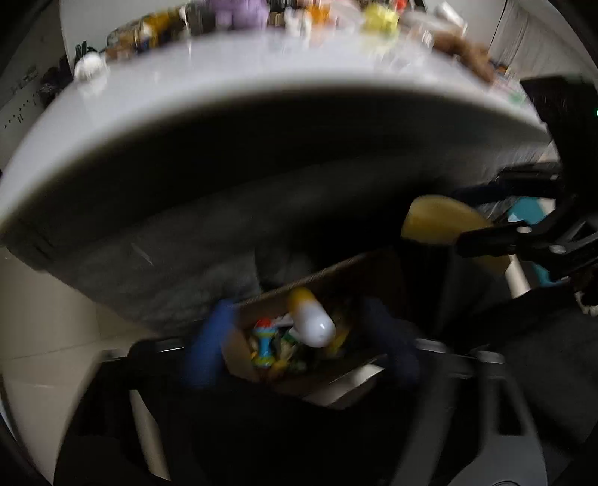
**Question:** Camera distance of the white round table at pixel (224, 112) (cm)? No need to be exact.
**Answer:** I'd estimate 10 cm.

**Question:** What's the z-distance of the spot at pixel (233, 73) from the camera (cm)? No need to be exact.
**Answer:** The depth is 10 cm.

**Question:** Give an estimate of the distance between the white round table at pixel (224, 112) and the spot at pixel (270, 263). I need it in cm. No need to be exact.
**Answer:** About 25 cm apart.

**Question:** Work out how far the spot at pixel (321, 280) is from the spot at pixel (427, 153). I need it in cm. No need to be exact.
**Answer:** That's roughly 31 cm.

